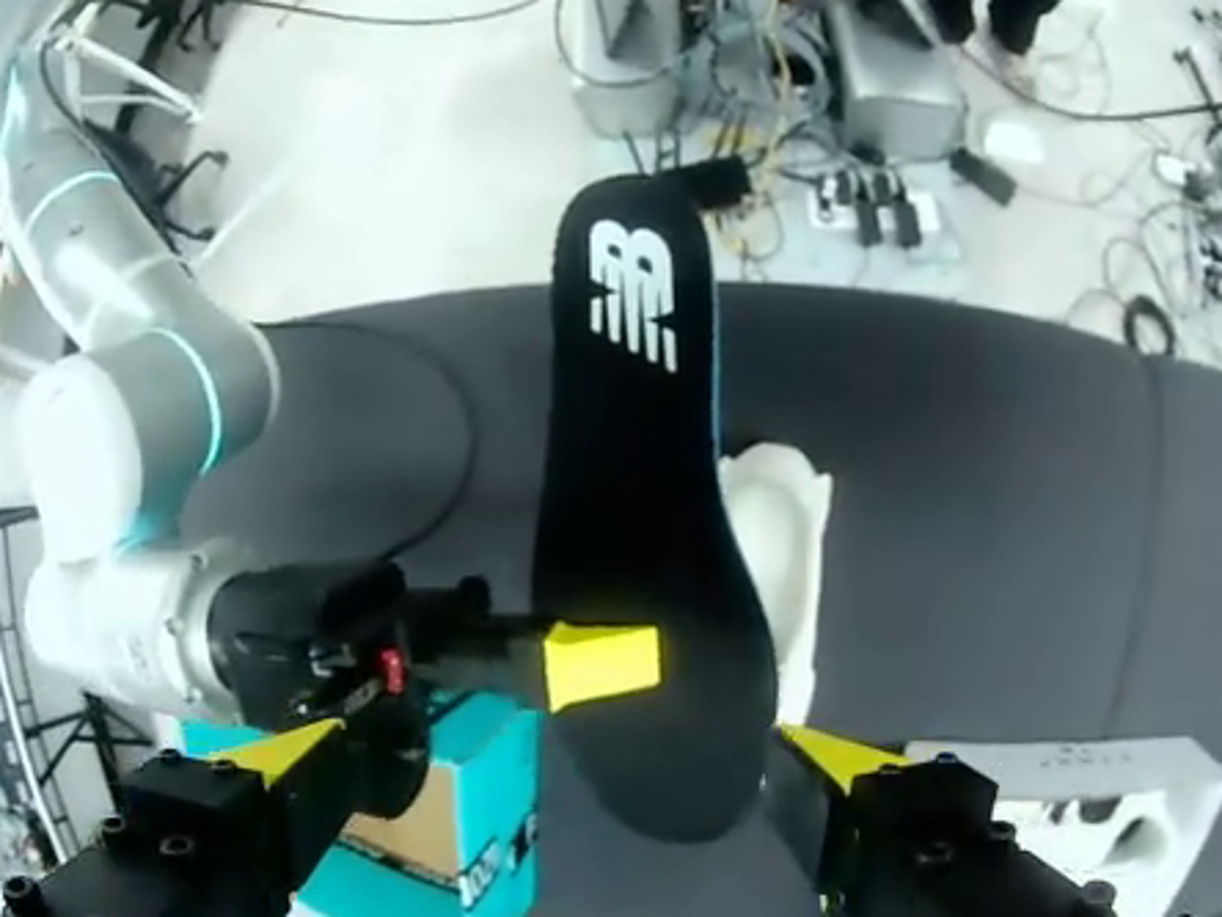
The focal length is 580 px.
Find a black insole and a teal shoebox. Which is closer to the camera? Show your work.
Black insole: pixel (637, 546), depth: about 19.7 cm
Teal shoebox: pixel (436, 882), depth: about 59.2 cm
Compare the depths: 19.7 < 59.2
Closer: black insole
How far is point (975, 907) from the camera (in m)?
0.04
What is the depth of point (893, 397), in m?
0.42
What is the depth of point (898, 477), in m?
0.42
